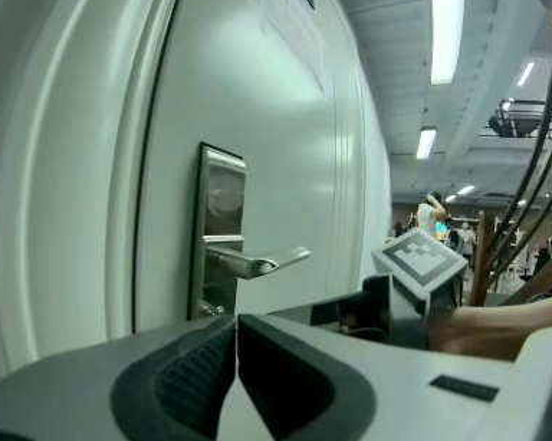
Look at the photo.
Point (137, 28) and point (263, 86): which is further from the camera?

point (263, 86)

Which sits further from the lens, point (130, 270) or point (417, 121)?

point (417, 121)

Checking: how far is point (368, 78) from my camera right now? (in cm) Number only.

169.5

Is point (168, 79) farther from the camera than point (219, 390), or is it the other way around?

point (168, 79)

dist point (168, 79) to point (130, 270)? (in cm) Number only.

18.4

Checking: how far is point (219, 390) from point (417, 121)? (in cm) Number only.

371.6

